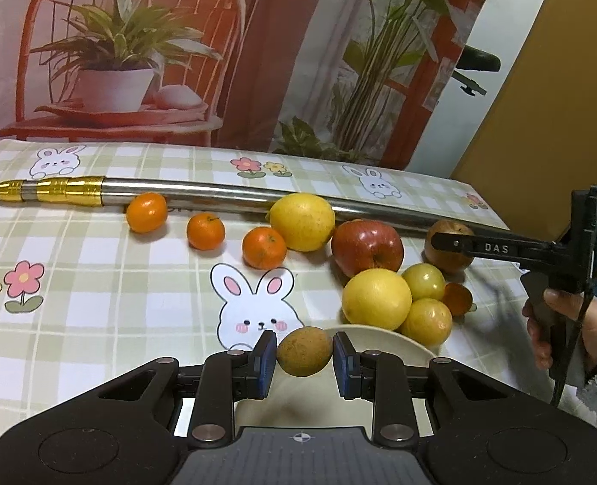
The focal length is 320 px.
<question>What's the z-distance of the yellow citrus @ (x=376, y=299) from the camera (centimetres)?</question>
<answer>Maybe 23.5 centimetres.</answer>
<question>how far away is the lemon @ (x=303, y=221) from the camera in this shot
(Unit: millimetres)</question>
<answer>Looks like 282 millimetres.</answer>
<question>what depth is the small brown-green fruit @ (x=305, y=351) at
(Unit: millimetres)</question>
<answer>Around 134 millimetres.</answer>
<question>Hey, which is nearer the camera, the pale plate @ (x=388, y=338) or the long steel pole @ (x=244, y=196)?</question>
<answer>That would be the pale plate.</answer>
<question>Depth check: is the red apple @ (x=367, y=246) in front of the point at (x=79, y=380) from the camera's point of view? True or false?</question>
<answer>False.</answer>
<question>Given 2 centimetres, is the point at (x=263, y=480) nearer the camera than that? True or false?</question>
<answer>False.</answer>
